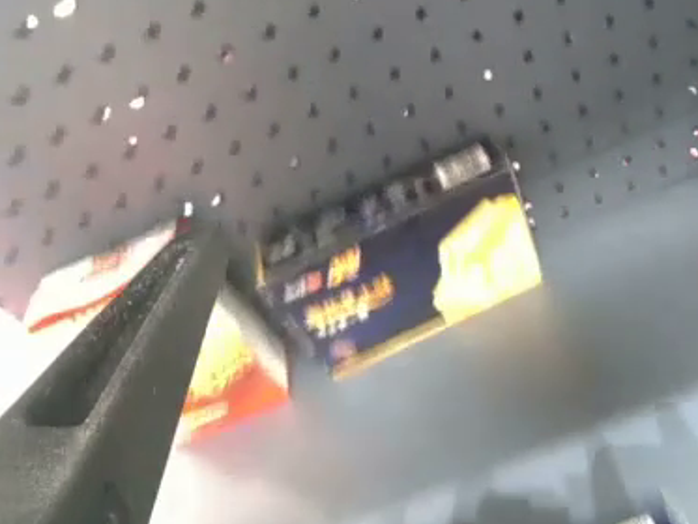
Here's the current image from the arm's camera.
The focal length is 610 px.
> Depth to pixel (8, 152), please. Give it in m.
0.333
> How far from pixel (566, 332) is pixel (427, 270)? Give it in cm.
9.7
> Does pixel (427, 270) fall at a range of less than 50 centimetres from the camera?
Yes
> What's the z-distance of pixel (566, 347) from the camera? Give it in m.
0.372
